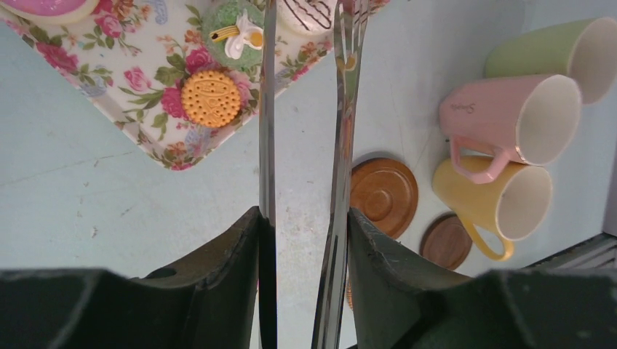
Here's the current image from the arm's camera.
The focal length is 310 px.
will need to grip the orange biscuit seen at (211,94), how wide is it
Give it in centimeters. My estimate is 4.7 centimeters.
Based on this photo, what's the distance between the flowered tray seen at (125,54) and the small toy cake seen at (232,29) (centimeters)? I'd say 8.8 centimeters.
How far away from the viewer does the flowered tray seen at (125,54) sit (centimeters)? Its depth is about 24.3 centimeters.
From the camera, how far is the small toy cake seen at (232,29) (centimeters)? Its depth is about 23.6 centimeters.
